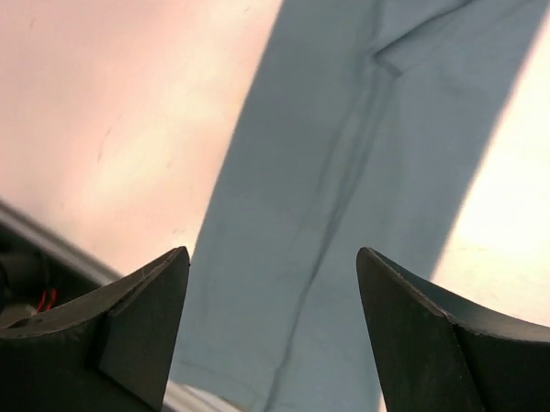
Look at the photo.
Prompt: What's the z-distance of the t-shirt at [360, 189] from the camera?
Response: Roughly 14.8 in.

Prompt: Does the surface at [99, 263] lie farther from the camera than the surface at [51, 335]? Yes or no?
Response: Yes

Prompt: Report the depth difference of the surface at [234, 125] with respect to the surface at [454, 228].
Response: 2.2 in, approximately.

